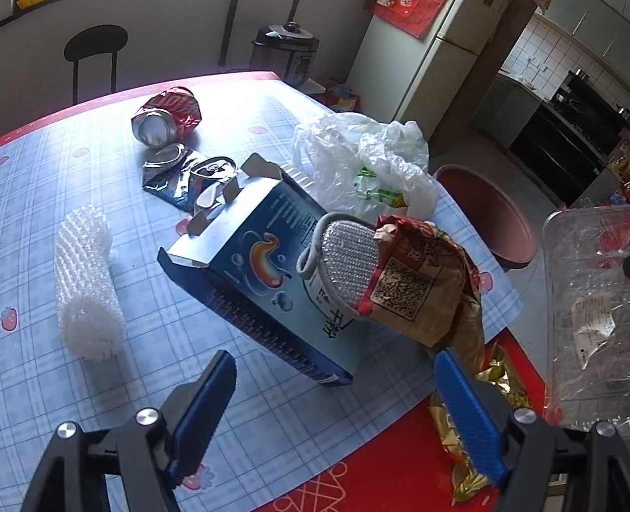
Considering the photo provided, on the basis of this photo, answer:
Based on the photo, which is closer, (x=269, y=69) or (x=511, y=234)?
(x=511, y=234)

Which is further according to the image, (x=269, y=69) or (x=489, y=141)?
(x=489, y=141)

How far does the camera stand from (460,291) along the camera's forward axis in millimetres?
220

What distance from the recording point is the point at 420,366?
0.272 meters

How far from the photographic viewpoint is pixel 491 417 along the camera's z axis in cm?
6.7

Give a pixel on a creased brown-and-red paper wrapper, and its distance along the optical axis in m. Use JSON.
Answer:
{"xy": [423, 288], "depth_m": 0.214}

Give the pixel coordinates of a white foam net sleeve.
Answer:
(86, 283)

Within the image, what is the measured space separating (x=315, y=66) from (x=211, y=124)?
5.037 feet

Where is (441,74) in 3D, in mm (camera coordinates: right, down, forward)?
(660, -994, 1368)

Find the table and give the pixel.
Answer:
[10,203]

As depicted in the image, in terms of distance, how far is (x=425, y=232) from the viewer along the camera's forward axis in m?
0.206

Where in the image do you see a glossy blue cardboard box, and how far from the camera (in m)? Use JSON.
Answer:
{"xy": [256, 273], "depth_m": 0.204}

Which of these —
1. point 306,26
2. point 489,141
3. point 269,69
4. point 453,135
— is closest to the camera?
point 269,69

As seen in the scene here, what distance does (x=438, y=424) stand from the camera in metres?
0.237

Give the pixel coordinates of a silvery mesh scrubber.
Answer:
(343,259)

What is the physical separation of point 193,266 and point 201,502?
172 mm

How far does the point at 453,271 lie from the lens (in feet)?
0.705

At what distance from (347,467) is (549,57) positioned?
4052 millimetres

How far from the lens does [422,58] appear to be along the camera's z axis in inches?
49.78

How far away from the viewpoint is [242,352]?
24.2 cm

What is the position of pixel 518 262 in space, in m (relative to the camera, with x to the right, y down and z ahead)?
(0.358, 0.006, 0.462)

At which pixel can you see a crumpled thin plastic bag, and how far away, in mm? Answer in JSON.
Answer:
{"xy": [362, 158], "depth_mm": 327}

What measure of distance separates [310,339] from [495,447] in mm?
157
